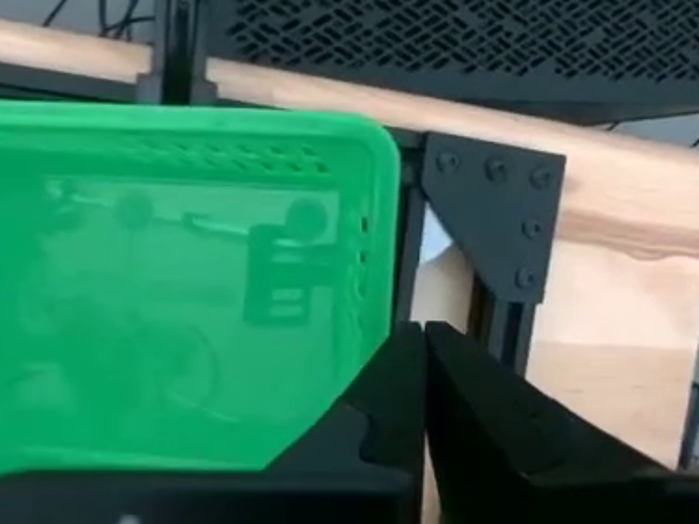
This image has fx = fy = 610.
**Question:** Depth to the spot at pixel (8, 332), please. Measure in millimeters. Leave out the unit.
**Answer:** 203

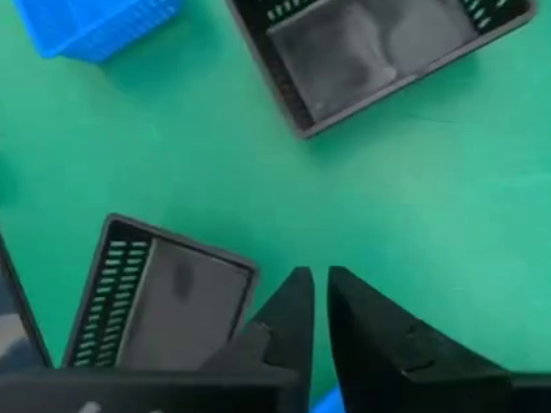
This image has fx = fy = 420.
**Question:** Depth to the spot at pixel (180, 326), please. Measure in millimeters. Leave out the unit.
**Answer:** 335

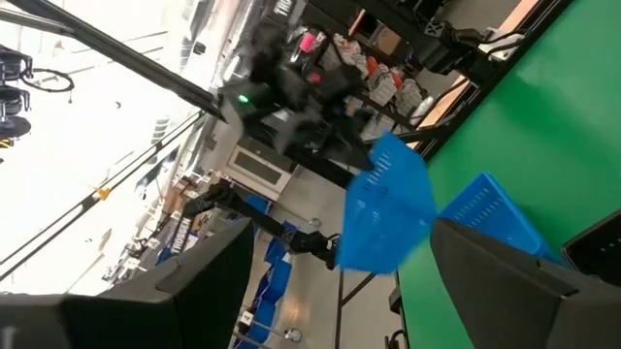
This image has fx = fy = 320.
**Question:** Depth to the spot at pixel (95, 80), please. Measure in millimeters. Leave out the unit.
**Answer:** 3030

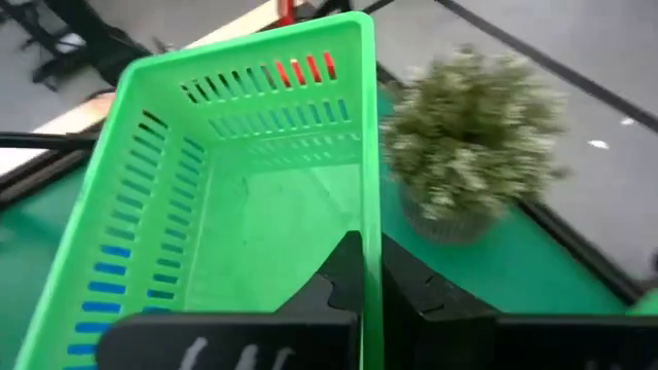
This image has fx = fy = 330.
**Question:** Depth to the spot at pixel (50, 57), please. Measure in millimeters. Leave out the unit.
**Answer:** 2250

